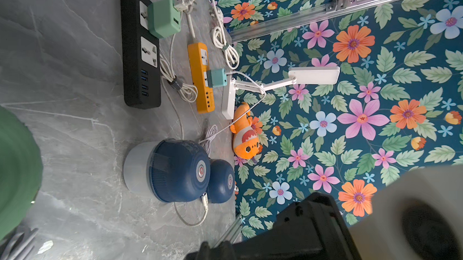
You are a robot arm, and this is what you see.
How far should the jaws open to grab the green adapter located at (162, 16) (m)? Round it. My estimate is 0.05 metres.
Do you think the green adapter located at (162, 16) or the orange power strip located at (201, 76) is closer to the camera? The green adapter, I think.
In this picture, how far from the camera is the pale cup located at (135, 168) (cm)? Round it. Approximately 26 centimetres.
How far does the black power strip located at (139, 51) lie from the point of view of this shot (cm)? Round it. About 27 centimetres from the camera.
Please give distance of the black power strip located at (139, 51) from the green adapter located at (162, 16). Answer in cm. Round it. I'd say 6 centimetres.
